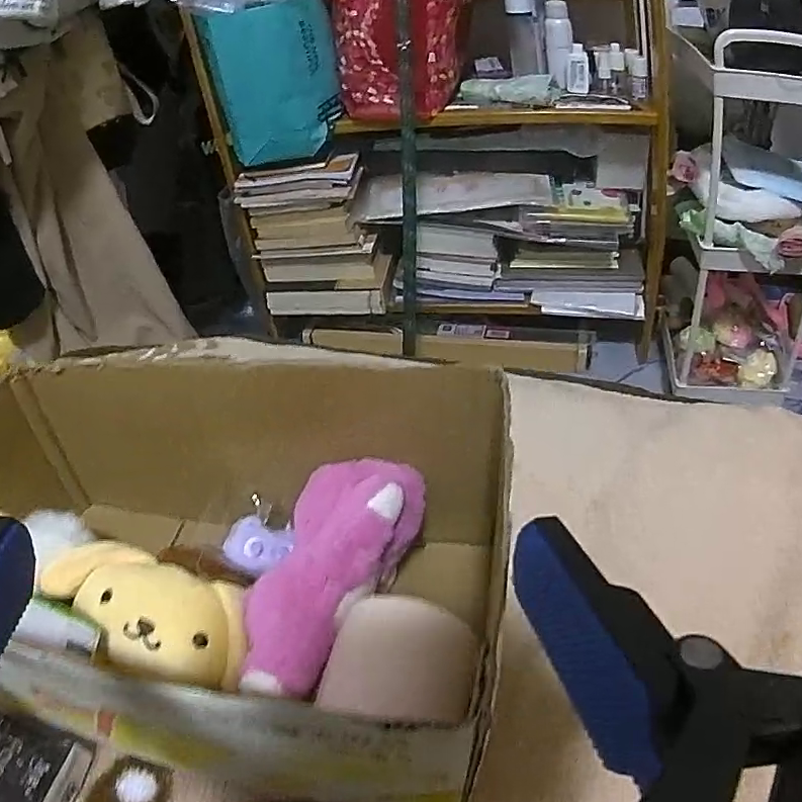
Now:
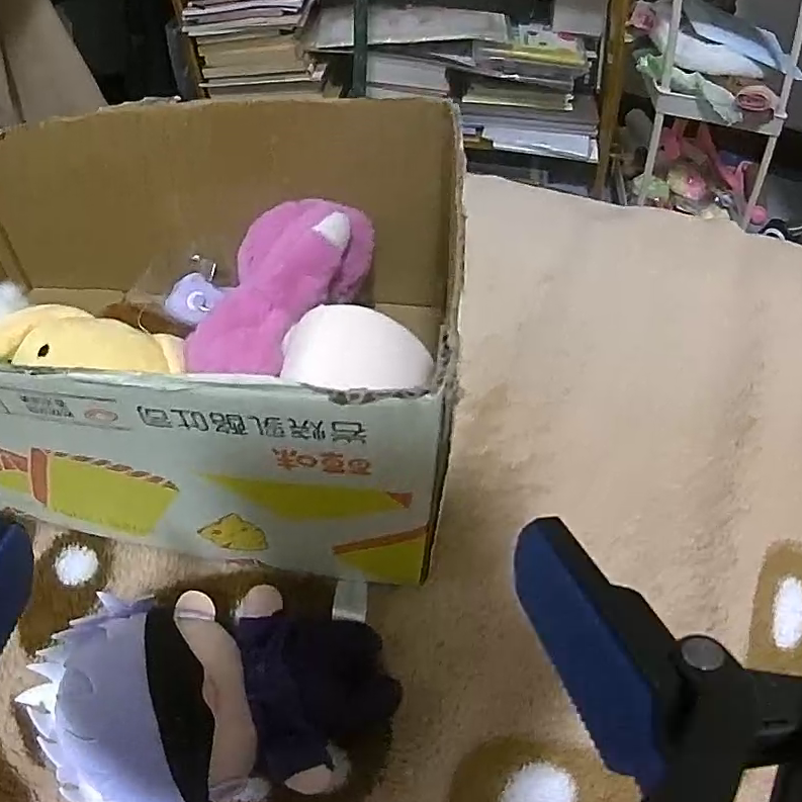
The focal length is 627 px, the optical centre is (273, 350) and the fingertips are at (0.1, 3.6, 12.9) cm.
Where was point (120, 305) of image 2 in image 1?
[180, 548]
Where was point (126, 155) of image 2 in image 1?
[186, 403]
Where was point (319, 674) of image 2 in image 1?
out of view
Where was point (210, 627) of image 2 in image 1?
out of view
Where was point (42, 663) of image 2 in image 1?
out of view
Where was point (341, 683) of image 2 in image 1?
out of view
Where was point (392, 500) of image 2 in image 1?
[431, 776]
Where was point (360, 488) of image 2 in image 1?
[402, 769]
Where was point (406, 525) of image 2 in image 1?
[443, 788]
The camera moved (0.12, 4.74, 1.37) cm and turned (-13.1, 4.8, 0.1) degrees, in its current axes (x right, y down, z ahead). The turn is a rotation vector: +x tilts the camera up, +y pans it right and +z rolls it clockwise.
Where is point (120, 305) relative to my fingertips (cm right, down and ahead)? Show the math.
Same point in image 1: (180, 548)
Lens distortion: too large to triangulate
Estimated depth ≈ 27.6 cm
Right of the camera ≈ -6.9 cm
Down from the camera ≈ -2.0 cm
From the fingertips = (right, down, depth) - fingertips = (-6.9, -2.0, 27.6) - (0.1, 3.6, 12.9) = (-7.0, -5.6, 14.7) cm
Is that point where the fingertips would close? no
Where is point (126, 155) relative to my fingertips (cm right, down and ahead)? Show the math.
Same point in image 1: (186, 403)
Lens distortion: too large to triangulate
Estimated depth ≈ 26.7 cm
Right of the camera ≈ -6.6 cm
Down from the camera ≈ -8.8 cm
From the fingertips = (right, down, depth) - fingertips = (-6.6, -8.8, 26.7) - (0.1, 3.6, 12.9) = (-6.7, -12.4, 13.8) cm
Is that point where the fingertips would close? no
